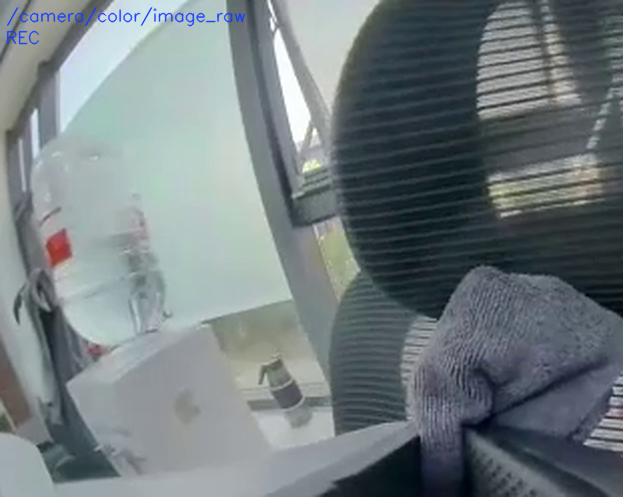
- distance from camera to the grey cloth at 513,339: 7.8 cm
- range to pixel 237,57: 96.5 cm
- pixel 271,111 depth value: 95.8 cm
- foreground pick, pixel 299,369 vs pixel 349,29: pixel 349,29
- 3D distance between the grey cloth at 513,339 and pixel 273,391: 107.6 cm
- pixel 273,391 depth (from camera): 103.3 cm
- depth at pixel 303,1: 99.1 cm
